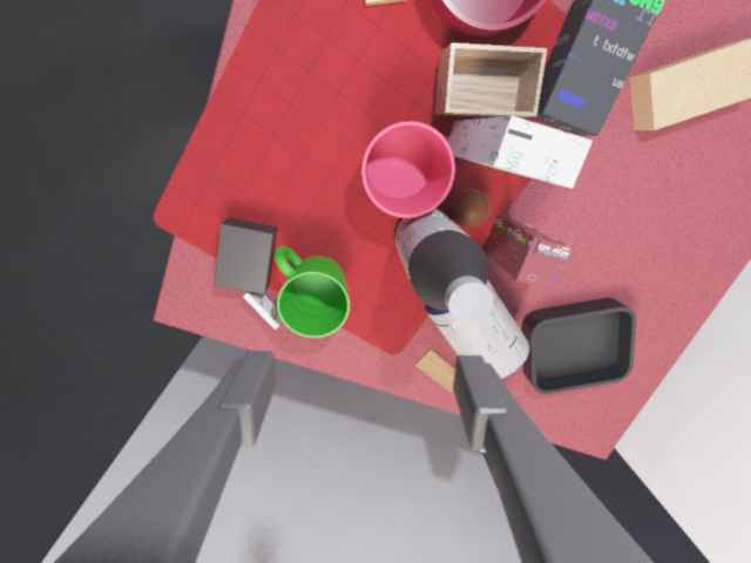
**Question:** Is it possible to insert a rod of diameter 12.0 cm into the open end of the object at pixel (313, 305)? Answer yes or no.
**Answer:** No.

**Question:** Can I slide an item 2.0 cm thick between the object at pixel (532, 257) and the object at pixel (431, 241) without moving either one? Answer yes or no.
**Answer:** Yes.

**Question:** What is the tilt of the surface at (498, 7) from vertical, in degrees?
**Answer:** 90

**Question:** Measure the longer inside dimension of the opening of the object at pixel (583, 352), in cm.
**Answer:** 11.6

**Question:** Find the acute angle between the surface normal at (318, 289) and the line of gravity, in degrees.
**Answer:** 0

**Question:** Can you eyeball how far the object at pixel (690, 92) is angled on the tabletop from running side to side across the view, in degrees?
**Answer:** 18

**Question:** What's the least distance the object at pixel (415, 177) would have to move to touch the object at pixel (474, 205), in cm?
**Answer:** 2.9

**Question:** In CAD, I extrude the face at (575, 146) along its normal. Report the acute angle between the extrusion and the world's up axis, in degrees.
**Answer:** 0

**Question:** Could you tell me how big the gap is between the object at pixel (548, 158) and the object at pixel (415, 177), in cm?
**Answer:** 0.8

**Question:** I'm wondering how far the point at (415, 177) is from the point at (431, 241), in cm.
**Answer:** 13.2

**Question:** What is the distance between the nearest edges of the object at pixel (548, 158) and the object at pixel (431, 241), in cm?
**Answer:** 5.6

